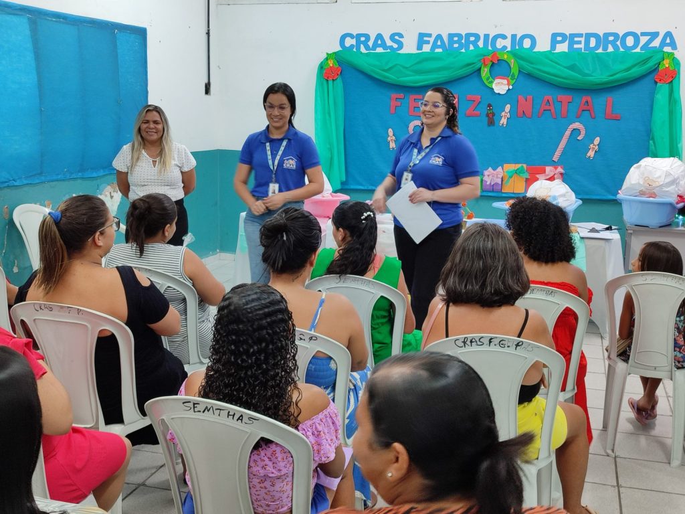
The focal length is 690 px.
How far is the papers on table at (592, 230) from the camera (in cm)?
487.5
